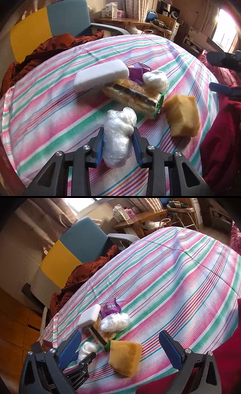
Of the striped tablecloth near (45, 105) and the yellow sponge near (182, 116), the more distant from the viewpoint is the striped tablecloth.
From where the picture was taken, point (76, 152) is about 2.6 in away.
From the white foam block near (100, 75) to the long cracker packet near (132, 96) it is 2.4 in.
